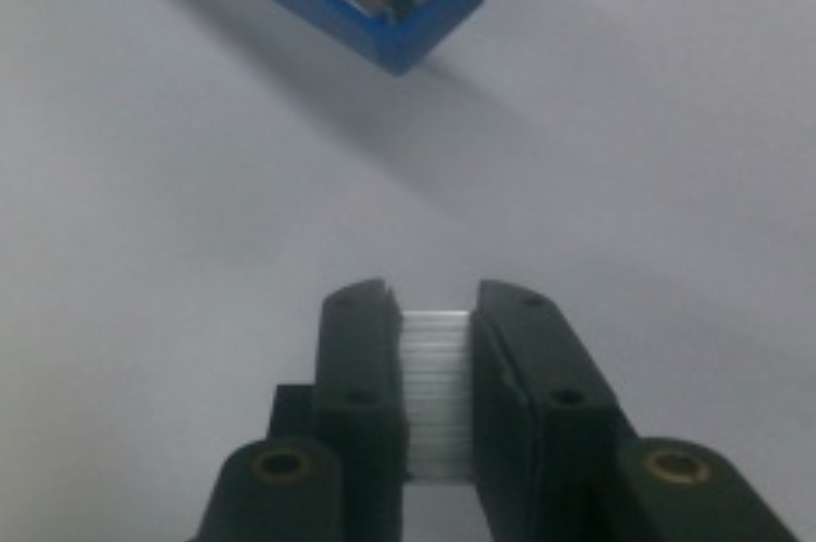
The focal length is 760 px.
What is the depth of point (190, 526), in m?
0.134
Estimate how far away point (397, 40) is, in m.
0.121
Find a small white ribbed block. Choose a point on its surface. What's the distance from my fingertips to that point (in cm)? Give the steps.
Where the fingertips would meet: at (423, 340), depth: about 11.2 cm
Small white ribbed block: at (432, 330), depth: about 9.4 cm
Ahead = object depth - fingertip depth = 9.4 - 11.2 = -1.8 cm
Right of the fingertips: about 0.0 cm
Down from the fingertips: about -0.2 cm
Total distance = sqrt(ahead^2 + right^2 + down^2) = sqrt((-1.8)^2 + 0.0^2 + (-0.2)^2) = 1.8 cm
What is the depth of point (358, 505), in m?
0.073
